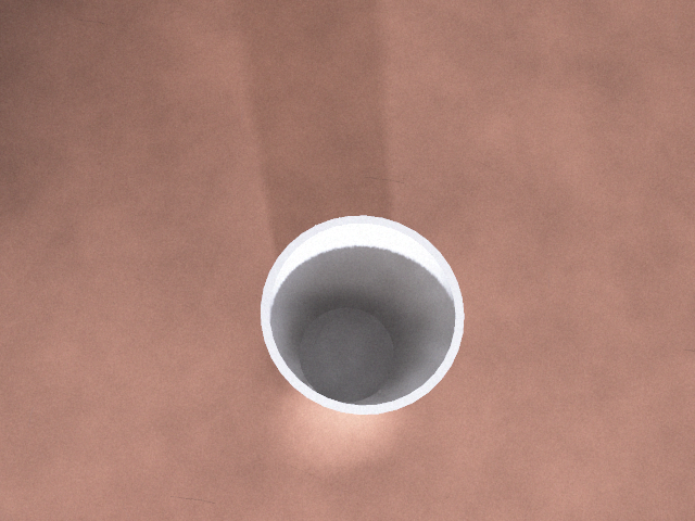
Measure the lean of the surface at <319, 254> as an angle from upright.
7°.
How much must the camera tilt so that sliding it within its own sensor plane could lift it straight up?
72°.
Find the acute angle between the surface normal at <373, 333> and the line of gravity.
0°.
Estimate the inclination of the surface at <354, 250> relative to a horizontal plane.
83°.
